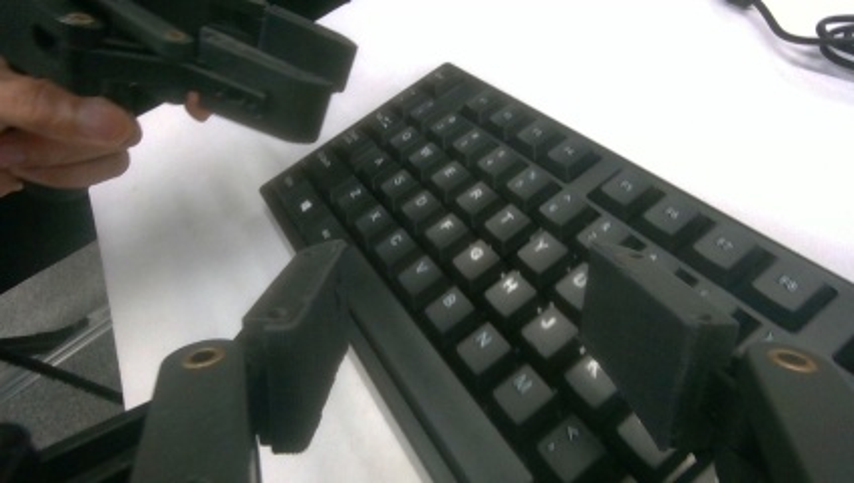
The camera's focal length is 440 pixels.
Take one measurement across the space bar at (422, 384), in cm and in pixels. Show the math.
Real size: about 1.7 cm
Endpoints: (404, 398), (446, 367)
Apparent size = sqrt((446 - 404)^2 + (398 - 367)^2) = 52 px
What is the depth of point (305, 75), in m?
0.140
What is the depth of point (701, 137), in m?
0.194
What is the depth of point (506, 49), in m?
0.274
